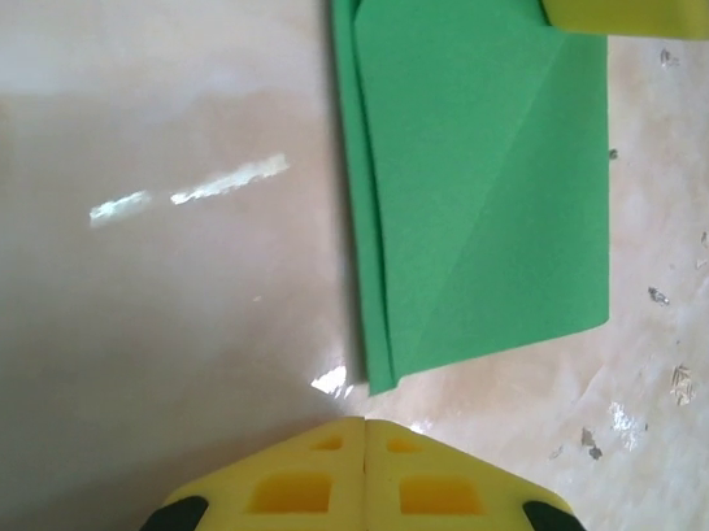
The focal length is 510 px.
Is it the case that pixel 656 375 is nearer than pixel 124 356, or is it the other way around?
pixel 124 356

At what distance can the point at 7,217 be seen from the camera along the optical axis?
0.063 meters

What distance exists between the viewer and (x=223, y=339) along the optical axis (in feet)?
0.264

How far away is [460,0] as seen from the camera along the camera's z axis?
4.11 inches

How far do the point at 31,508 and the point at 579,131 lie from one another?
0.138 meters

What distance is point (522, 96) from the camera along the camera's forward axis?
0.118 metres

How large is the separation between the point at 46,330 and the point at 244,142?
3.9cm

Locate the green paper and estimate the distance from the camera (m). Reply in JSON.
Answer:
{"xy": [474, 177], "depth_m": 0.110}

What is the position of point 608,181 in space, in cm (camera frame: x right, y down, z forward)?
(7.4, -2.5, 14.8)

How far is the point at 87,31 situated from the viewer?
2.62 inches

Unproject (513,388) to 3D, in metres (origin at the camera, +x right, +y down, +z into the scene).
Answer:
(0.039, 0.030, 0.125)

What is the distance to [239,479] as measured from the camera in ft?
0.230

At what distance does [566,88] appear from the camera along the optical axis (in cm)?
12.7

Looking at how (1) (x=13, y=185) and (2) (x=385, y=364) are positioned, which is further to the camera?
(2) (x=385, y=364)

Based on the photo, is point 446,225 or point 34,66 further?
point 446,225

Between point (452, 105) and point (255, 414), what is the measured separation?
0.071 m

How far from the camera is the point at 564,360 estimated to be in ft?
0.453

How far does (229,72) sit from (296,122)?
0.044 feet
